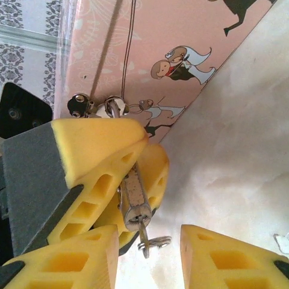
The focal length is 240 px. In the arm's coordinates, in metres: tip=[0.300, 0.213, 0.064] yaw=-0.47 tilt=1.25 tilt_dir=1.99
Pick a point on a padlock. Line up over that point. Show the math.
Padlock: pixel (135, 196)
Spot straight below the gripper: (253, 227)
Error right in the picture ≈ -0.017 m
Error up in the picture ≈ 0.016 m
Picture right, in the arm's axes = (cos(yaw), sin(yaw)) = (cos(-0.47), sin(-0.47)) = (0.892, -0.453)
Picture up, in the arm's axes = (-sin(yaw), cos(yaw)) = (0.453, 0.892)
Move = error right * picture right + error up * picture up = -0.017 * (0.892, -0.453) + 0.016 * (0.453, 0.892) = (-0.008, 0.022) m
Target = tip + move = (0.300, 0.213) + (-0.008, 0.022) = (0.292, 0.235) m
Length of the move = sqrt((-0.008)^2 + 0.022^2) = 0.023 m
Lined up before moving (within 0.02 m)? 0.023 >= 0.02, so no
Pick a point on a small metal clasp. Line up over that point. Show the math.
Small metal clasp: pixel (113, 107)
Spot straight below the gripper: (253, 227)
Error right in the picture ≈ -0.051 m
Error up in the picture ≈ 0.070 m
Picture right, in the arm's axes = (cos(yaw), sin(yaw)) = (cos(-0.47), sin(-0.47)) = (0.892, -0.453)
Picture up, in the arm's axes = (-sin(yaw), cos(yaw)) = (0.453, 0.892)
Move = error right * picture right + error up * picture up = -0.051 * (0.892, -0.453) + 0.070 * (0.453, 0.892) = (-0.014, 0.086) m
Target = tip + move = (0.300, 0.213) + (-0.014, 0.086) = (0.286, 0.299) m
Length of the move = sqrt((-0.014)^2 + 0.086^2) = 0.087 m
Lined up before moving (within 0.02 m)? 0.087 >= 0.02, so no
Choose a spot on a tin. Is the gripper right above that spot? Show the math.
Tin: pixel (184, 42)
Spot straight below the gripper: (253, 227)
Error right in the picture ≈ -0.004 m
Error up in the picture ≈ 0.093 m
Picture right, in the arm's axes = (cos(yaw), sin(yaw)) = (cos(-0.47), sin(-0.47)) = (0.892, -0.453)
Picture up, in the arm's axes = (-sin(yaw), cos(yaw)) = (0.453, 0.892)
Move = error right * picture right + error up * picture up = -0.004 * (0.892, -0.453) + 0.093 * (0.453, 0.892) = (0.039, 0.085) m
Target = tip + move = (0.300, 0.213) + (0.039, 0.085) = (0.339, 0.298) m
Length of the move = sqrt(0.039^2 + 0.085^2) = 0.094 m
Lined up (within 0.02 m)? 0.094 >= 0.02, so no
